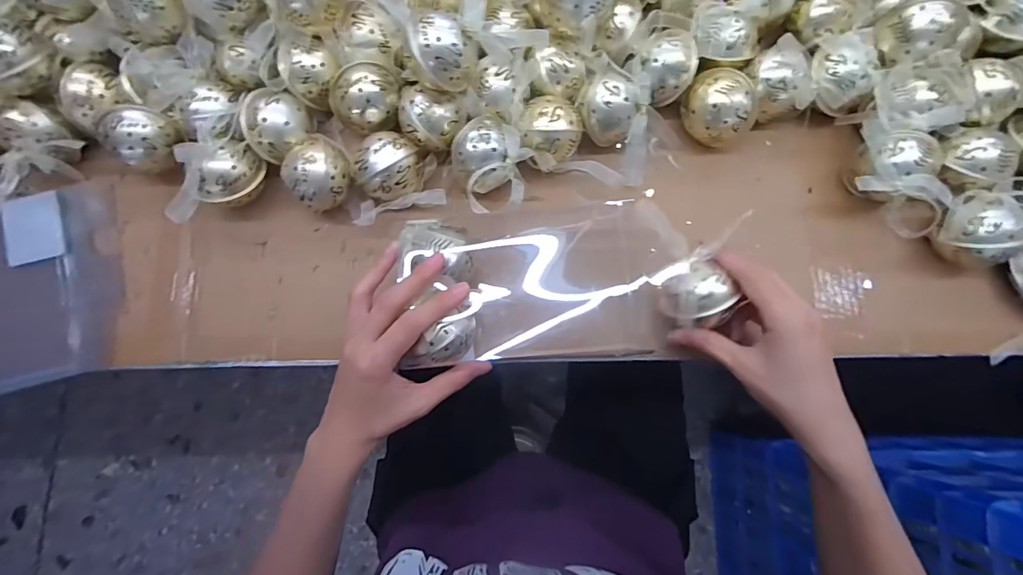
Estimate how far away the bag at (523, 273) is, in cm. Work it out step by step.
Edges: (397, 262), (687, 253)
Real span ≈ 22.6 cm
Span in the image = √((687 − 397)² + (262 − 253)²) = 290 px
Focal length ≈ 450 px
Distance = focal length × real span / span in the image = 450 × 22.6 / 290 = 35.1 cm
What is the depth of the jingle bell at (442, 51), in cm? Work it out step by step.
Edges: (442, 10), (442, 90)
Real span ≈ 6.0 cm
Span in the image = 90 − 10 = 80 px
Distance = focal length × real span / span in the image = 450 × 6.0 / 80 = 33.8 cm
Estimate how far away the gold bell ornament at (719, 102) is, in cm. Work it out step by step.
Edges: (718, 67), (718, 148)
Real span ≈ 6.8 cm
Span in the image = 148 − 67 = 81 px
Distance = focal length × real span / span in the image = 450 × 6.8 / 81 = 37.8 cm
